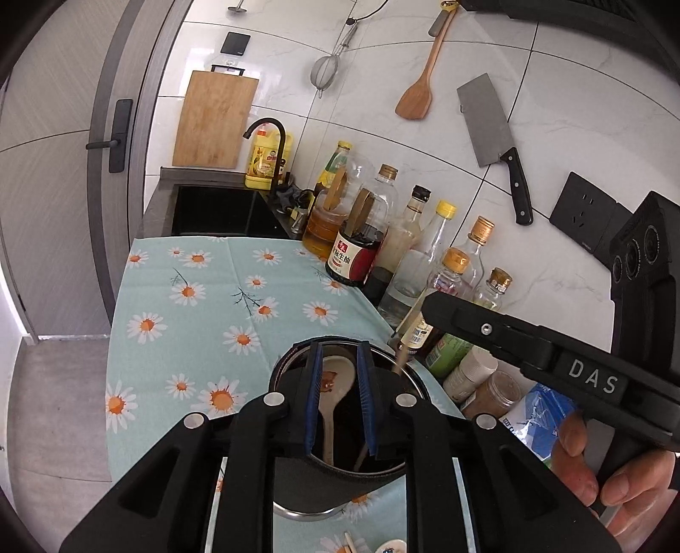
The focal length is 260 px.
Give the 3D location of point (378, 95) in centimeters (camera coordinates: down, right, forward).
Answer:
(-50.2, 9.8, 56.4)

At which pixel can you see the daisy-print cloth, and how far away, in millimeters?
(191, 306), 360 millimeters

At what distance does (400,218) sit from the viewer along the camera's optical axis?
1.536 ft

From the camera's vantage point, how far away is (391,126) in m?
0.54

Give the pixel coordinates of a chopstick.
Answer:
[400,362]

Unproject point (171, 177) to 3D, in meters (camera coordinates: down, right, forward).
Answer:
(-0.390, -0.620, 0.754)

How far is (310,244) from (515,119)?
52.6cm

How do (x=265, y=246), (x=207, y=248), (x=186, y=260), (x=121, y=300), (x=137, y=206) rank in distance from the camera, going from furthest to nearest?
(x=137, y=206)
(x=265, y=246)
(x=207, y=248)
(x=186, y=260)
(x=121, y=300)

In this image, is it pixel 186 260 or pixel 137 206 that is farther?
pixel 137 206

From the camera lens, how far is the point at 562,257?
27.8 centimetres

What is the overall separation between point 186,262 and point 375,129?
1.782 feet

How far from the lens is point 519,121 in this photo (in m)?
0.30

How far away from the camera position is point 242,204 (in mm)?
912

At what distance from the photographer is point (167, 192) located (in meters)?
0.67

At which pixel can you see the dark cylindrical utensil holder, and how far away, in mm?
(340,481), 104 mm

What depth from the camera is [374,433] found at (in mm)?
71

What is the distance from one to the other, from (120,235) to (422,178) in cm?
112.0

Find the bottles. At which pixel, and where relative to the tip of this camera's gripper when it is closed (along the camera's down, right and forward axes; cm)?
(357, 251), offset (-10.0, 3.2, 38.8)

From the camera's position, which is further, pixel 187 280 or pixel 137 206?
pixel 137 206

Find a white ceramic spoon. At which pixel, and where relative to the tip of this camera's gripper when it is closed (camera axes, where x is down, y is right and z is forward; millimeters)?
(334,383), offset (39, -5, 57)

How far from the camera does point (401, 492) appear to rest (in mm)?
228

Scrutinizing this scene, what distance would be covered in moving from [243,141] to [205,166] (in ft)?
0.55
